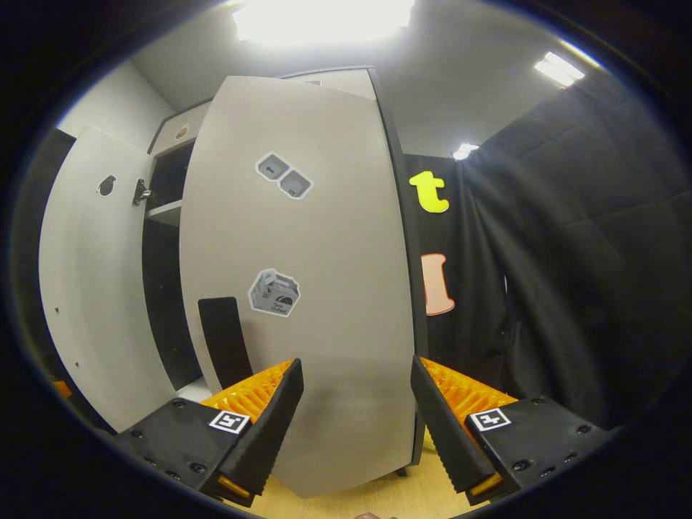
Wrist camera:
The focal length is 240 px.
the spot at [543, 336] observed depth: 59 centimeters.
the spot at [377, 125] depth estimate: 28 centimeters.
the spot at [503, 123] depth from viewpoint: 77 centimeters.
the spot at [473, 179] range from camera: 99 centimeters.
camera depth of the spot at [416, 241]: 27 centimeters.
